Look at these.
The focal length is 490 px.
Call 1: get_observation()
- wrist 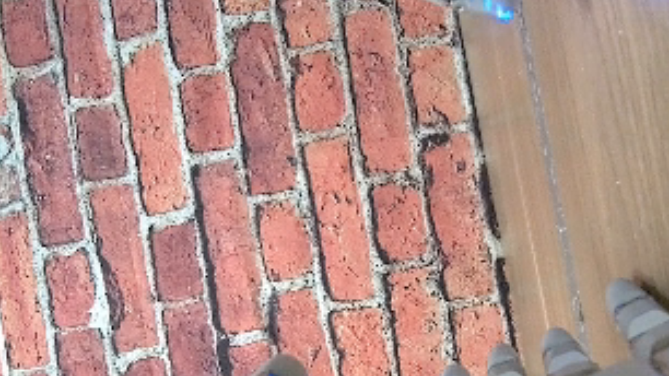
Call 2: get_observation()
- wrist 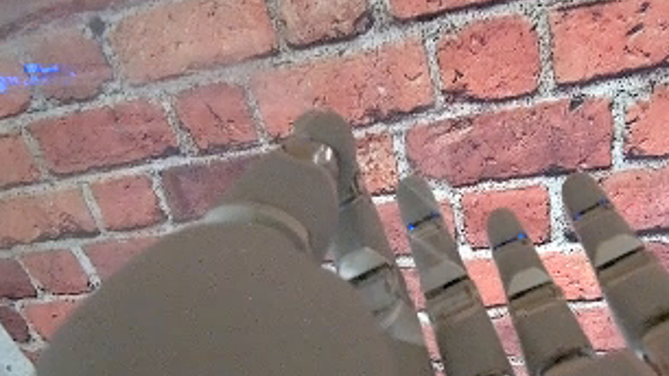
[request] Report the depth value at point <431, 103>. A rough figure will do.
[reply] 45 centimetres
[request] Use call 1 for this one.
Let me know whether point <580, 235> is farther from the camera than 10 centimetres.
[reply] yes
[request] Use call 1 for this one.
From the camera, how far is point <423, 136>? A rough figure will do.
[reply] 57 centimetres
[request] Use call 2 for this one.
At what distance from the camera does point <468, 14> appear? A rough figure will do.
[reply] 41 centimetres
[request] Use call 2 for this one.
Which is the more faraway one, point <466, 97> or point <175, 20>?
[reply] point <175, 20>
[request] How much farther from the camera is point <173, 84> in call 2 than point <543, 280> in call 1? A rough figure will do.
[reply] 20 centimetres
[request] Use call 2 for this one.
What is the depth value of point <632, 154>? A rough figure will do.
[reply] 39 centimetres
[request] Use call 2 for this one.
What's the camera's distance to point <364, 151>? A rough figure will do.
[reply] 49 centimetres
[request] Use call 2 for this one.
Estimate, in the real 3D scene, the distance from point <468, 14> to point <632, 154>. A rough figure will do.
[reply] 18 centimetres
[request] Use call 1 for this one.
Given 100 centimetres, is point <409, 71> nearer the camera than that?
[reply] yes
